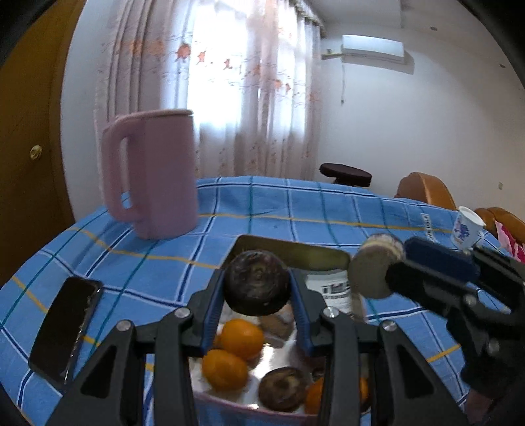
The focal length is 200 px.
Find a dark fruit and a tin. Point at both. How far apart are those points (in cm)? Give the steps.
Dark fruit: at (257, 282), depth ≈ 10.4 cm
Tin: at (292, 252), depth ≈ 25.7 cm
Gap across the image ≈ 4.7 cm
Depth gap = 25.7 − 10.4 = 15.3 cm
Distance = √(gap across the image² + depth gap²) = √(4.7² + 15.3²) = 16.0 cm
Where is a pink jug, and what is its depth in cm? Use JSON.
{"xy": [151, 173], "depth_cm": 27.0}
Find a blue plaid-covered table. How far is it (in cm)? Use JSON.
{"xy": [295, 209], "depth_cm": 41.1}
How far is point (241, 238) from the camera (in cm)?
25.8
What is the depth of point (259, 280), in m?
0.104
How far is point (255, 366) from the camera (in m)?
0.144
